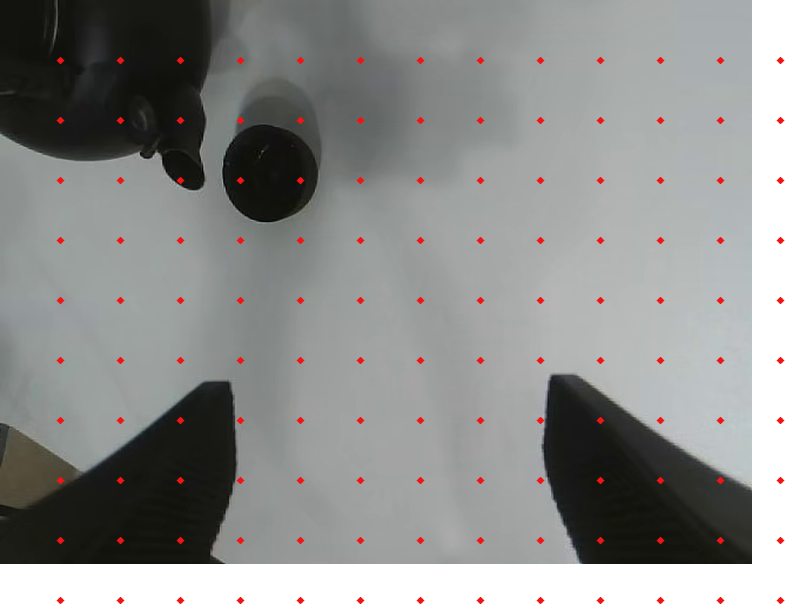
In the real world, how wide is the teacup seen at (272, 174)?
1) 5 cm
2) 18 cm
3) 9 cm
1) 5 cm
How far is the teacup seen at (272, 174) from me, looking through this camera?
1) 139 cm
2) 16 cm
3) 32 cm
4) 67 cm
3) 32 cm
